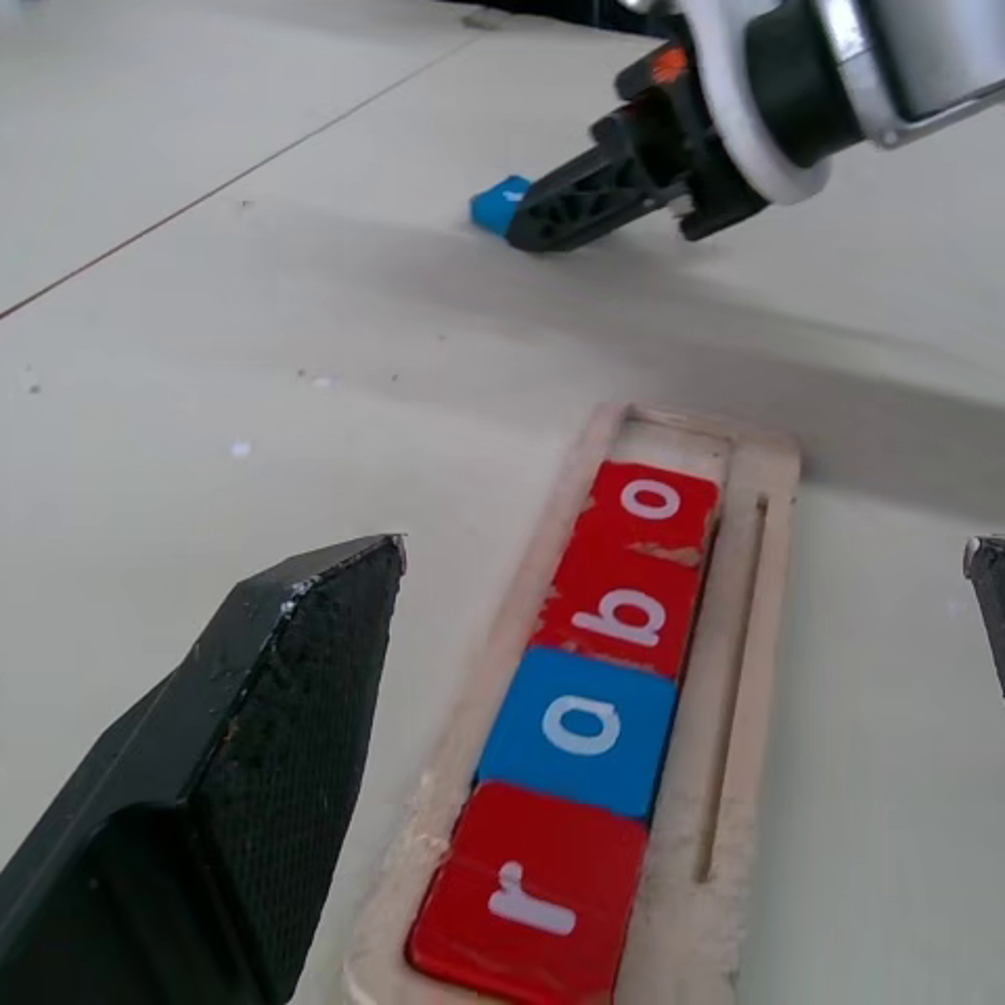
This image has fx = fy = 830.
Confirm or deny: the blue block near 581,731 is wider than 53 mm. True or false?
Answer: false
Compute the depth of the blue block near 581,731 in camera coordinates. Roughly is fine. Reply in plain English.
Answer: Estimated at 154 mm.
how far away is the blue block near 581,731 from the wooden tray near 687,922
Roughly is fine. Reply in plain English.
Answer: Somewhere around 37 mm.
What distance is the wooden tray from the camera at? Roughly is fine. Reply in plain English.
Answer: Somewhere near 134 mm.
